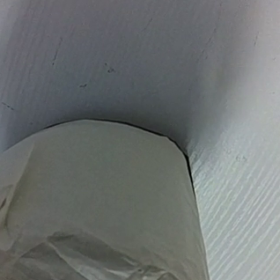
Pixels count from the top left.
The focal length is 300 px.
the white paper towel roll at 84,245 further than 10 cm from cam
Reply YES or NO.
NO.
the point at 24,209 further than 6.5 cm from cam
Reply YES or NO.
YES.
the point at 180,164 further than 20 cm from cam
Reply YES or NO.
NO.
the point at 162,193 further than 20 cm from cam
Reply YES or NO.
NO.
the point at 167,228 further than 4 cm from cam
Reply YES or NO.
YES.
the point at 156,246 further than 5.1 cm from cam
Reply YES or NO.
YES.
